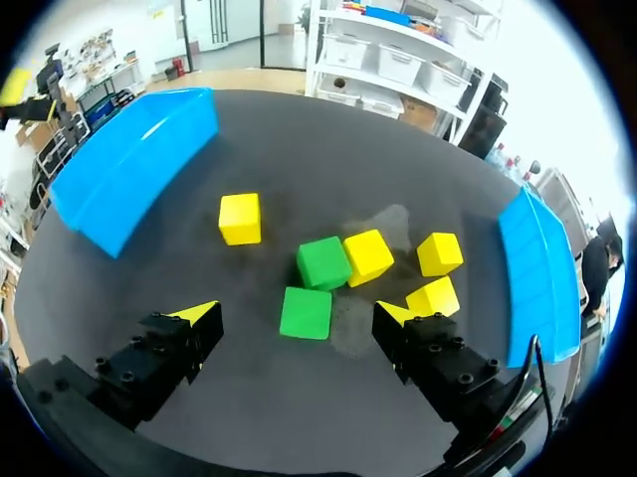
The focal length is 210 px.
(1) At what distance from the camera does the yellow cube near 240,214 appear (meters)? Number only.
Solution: 0.152
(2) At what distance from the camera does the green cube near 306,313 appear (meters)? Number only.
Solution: 0.117
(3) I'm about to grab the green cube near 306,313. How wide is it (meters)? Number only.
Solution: 0.028
